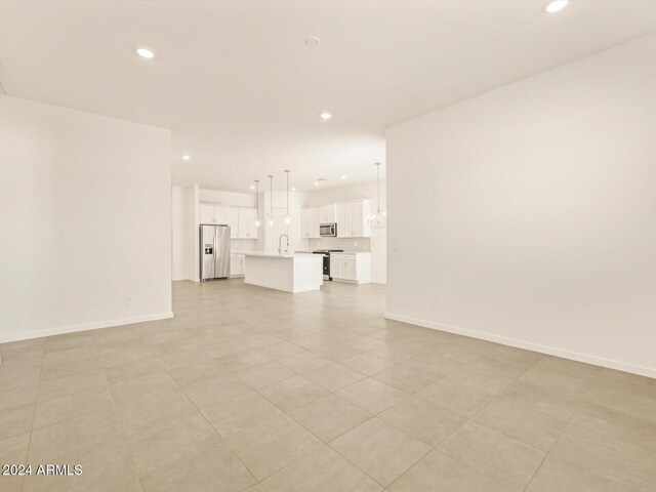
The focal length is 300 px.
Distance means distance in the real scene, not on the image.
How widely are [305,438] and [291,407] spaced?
37 centimetres

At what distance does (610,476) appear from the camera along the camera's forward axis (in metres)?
1.60

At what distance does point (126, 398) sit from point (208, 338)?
146cm

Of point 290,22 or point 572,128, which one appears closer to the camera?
point 290,22

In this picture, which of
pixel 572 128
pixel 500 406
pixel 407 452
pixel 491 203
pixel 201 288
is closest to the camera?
pixel 407 452

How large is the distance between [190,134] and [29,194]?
229 centimetres

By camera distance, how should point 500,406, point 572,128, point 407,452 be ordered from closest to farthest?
point 407,452
point 500,406
point 572,128

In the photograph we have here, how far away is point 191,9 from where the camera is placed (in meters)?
2.38

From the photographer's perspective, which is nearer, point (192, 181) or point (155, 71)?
point (155, 71)

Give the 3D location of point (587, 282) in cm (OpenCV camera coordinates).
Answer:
(263, 37, 305)

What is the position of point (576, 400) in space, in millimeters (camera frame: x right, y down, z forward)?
(1945, 1207, 2355)

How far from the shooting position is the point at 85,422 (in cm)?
206

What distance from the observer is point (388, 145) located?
191 inches

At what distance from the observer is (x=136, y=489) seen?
1496 mm

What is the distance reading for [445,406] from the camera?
2264 millimetres

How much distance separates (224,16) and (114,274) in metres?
3.78

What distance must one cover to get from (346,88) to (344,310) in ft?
11.7

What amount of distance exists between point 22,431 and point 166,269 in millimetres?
3077

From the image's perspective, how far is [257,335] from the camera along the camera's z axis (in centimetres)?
399

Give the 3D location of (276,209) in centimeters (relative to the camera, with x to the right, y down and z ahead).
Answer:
(-184, -129, 1067)

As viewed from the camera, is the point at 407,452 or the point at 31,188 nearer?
the point at 407,452

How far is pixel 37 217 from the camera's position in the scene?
3881mm

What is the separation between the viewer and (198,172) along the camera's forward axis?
307 inches
